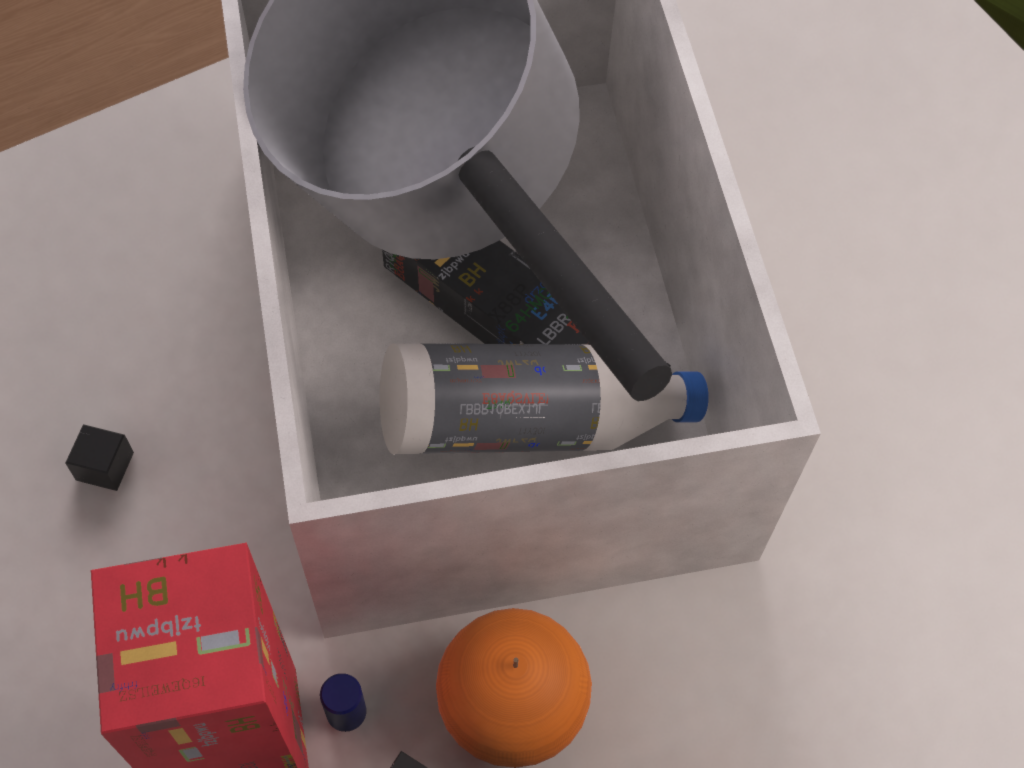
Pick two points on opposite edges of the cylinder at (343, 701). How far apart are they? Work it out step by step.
Real size ≈ 2.1 cm
Opposite edges: (324, 708), (362, 696)
Size in the image = √((362 − 324)² + (708 − 696)²) = 40 px
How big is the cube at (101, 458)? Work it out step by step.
Real size ≈ 3.4 cm
Opposite edges: (73, 446), (126, 469)
Size in the image = √((126 − 73)² + (469 − 446)²) = 58 px
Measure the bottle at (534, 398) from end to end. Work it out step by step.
Real size ≈ 19.0 cm
Opposite edges: (380, 398), (708, 398)
Size in the image = 708 − 380 = 328 px
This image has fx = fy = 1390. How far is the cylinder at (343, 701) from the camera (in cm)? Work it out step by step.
Depth = focal length × real size ÷ size in the image = 1390 × 2.1 ÷ 40 = 73.0 cm
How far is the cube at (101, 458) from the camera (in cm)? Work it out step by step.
Depth = focal length × real size ÷ size in the image = 1390 × 3.4 ÷ 58 = 81.5 cm
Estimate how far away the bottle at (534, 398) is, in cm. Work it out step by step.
Depth = focal length × real size ÷ size in the image = 1390 × 19.0 ÷ 328 = 80.5 cm
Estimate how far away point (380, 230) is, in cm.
77.4
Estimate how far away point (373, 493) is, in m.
0.660
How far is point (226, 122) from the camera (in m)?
0.977
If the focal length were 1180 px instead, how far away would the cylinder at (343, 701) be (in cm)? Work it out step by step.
Depth = focal length × real size ÷ size in the image = 1180 × 2.1 ÷ 40 = 62.0 cm
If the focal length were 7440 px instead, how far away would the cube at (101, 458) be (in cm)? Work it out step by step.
Depth = focal length × real size ÷ size in the image = 7440 × 3.4 ÷ 58 = 436.1 cm
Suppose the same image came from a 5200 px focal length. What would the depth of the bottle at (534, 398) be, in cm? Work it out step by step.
Depth = focal length × real size ÷ size in the image = 5200 × 19.0 ÷ 328 = 301.2 cm
